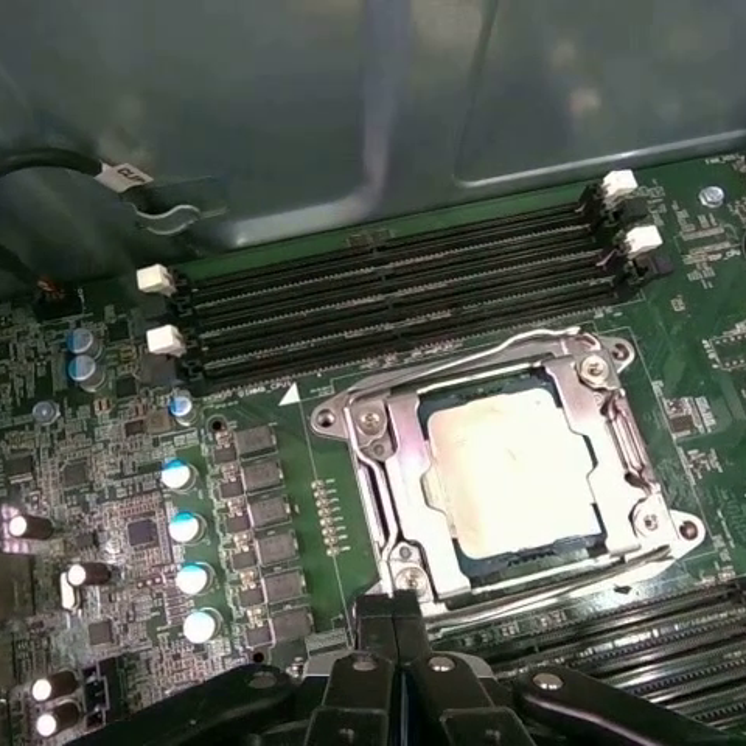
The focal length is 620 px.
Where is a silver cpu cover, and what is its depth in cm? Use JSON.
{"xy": [501, 451], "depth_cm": 17.5}
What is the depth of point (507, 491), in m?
0.17
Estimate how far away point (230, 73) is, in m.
0.14
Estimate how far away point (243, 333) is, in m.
0.19
